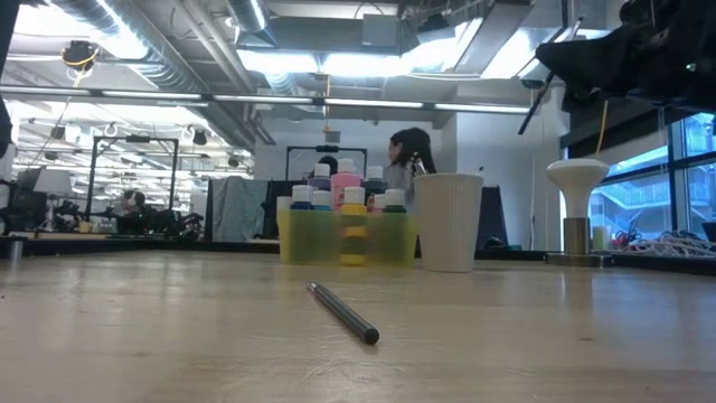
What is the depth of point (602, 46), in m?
0.37
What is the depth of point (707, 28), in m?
0.37
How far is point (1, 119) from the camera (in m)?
0.40
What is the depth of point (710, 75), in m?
0.35
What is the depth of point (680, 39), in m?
0.29
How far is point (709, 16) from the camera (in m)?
0.38
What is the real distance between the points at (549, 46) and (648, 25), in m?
0.10
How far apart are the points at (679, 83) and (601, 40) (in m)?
0.09
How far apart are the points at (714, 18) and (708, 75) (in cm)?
6.9
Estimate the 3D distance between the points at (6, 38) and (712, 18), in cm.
75.0
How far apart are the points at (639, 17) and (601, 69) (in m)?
0.08
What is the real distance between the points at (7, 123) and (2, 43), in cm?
8.7
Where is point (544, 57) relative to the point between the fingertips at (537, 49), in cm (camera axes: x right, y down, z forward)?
0.6, 1.0, -0.3
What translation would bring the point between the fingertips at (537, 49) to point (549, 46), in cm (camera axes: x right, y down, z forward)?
0.9, 0.0, -0.9
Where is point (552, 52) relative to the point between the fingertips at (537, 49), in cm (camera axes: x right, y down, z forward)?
1.0, 0.6, -1.0
